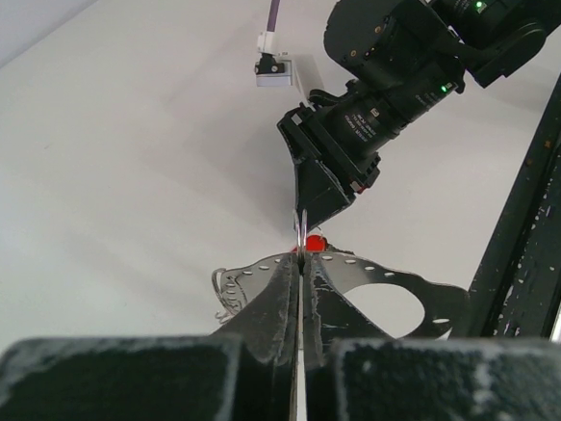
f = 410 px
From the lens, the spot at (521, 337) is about 15.0 in away.
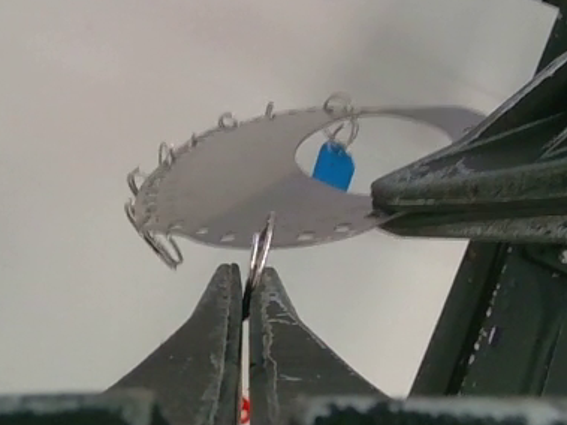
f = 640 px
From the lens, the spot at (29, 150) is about 23.7 in away.
